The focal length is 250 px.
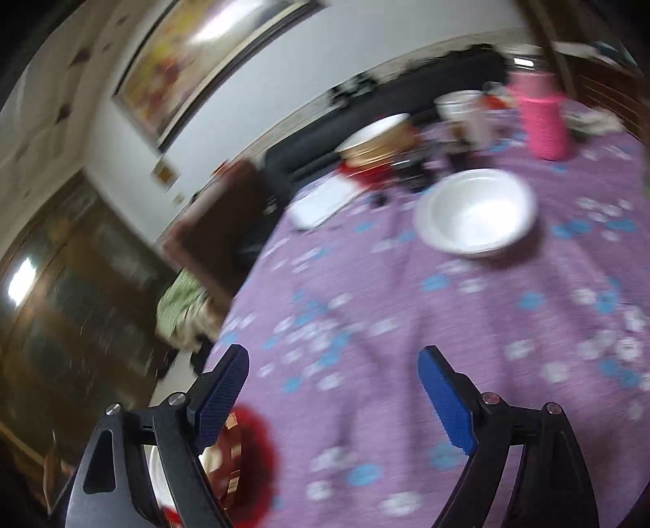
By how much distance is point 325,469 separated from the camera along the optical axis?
0.591 feet

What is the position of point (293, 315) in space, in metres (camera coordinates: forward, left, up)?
(0.358, 0.056, -0.051)

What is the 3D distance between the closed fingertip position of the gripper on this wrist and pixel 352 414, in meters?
0.121

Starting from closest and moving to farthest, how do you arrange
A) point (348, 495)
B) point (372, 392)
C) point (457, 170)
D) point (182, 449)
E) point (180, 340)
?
point (182, 449) → point (348, 495) → point (372, 392) → point (457, 170) → point (180, 340)

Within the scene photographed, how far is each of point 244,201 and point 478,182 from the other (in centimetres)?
155.7

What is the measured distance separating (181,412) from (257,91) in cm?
190.3

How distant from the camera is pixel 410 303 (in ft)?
0.848

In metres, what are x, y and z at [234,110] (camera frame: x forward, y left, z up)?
(1.439, 0.720, 1.247)

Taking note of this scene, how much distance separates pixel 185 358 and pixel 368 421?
2581 mm

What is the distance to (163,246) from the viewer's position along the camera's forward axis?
1.149 m

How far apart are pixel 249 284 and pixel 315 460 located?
379 millimetres

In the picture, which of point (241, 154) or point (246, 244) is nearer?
point (246, 244)

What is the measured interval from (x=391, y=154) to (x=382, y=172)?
43 millimetres

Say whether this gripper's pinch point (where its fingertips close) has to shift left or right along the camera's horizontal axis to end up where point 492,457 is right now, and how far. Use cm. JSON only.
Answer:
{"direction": "right", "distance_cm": 4.2}

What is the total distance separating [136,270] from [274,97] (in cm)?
258.6

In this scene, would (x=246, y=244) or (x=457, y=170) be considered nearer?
(x=457, y=170)

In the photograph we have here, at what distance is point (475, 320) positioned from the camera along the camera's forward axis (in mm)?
201

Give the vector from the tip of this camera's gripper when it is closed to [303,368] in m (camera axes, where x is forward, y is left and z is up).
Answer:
(0.152, 0.034, -0.068)

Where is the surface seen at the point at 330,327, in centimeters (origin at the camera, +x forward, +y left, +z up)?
(30.3, 0.2, -5.8)

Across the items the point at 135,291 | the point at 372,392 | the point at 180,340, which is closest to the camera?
the point at 372,392

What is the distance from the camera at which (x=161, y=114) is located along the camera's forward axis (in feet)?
4.658

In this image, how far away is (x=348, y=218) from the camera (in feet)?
1.495

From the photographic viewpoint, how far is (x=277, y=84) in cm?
127.7

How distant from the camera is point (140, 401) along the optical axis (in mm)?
2009

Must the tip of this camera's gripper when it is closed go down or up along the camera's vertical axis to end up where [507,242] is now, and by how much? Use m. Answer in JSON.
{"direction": "up", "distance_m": 0.070}

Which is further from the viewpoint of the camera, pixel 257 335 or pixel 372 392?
pixel 257 335

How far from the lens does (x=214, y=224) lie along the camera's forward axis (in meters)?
1.328
